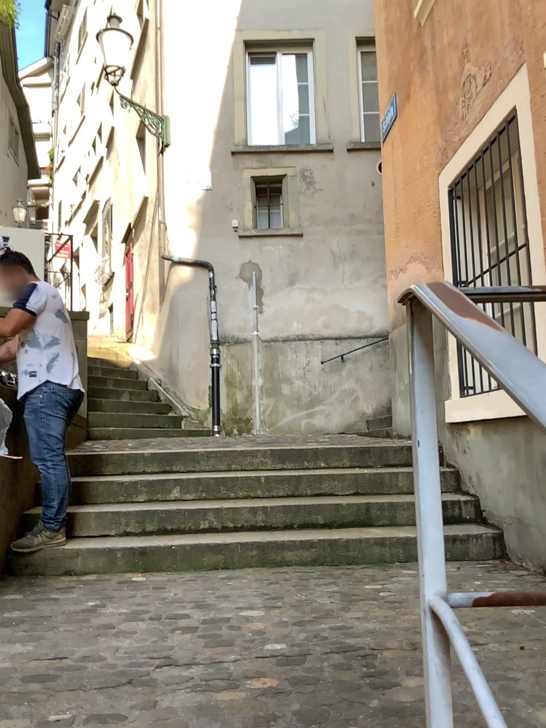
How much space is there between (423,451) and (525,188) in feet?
8.36

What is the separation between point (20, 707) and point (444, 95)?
4169mm

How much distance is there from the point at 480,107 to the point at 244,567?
2891 millimetres

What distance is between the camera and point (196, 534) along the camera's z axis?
3666mm

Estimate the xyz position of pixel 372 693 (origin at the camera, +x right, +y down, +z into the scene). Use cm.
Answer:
(27, 88, 170)

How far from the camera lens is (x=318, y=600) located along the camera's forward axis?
2.65 metres

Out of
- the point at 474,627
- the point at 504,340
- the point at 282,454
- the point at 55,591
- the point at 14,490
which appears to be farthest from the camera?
the point at 282,454

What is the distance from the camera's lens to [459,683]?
1.34m

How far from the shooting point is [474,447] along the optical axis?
12.5 ft

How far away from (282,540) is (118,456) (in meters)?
1.40

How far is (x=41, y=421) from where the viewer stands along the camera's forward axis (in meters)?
3.43

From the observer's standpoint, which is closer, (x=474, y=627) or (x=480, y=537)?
(x=474, y=627)

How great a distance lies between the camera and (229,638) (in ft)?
7.22

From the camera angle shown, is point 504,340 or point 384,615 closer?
point 504,340

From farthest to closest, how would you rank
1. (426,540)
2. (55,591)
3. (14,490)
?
(14,490) > (55,591) > (426,540)

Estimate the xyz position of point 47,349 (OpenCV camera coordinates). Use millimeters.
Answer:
(-1226, -78, 3464)

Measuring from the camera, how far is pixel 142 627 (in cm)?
237

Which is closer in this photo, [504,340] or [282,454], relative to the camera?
[504,340]

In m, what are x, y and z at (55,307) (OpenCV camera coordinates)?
(-1.19, -0.31, 3.49)

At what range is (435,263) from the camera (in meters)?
4.71

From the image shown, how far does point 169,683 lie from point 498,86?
3.27m

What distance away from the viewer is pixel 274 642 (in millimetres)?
2148

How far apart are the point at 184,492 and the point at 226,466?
1.34 feet
